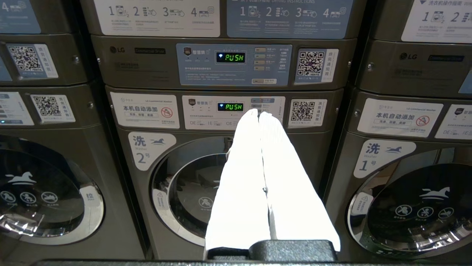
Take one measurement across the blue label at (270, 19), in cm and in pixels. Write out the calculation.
Real span ≈ 28.2 cm
Edge pixels: (227, 19), (349, 19)
Apparent span = 349 - 227 = 122 px
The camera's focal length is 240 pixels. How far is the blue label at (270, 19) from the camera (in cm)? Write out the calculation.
Depth = focal length · real span / apparent span = 240 · 28.2 / 122 = 55.5 cm
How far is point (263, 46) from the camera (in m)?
0.583
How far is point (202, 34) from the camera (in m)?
0.567
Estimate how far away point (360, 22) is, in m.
0.585
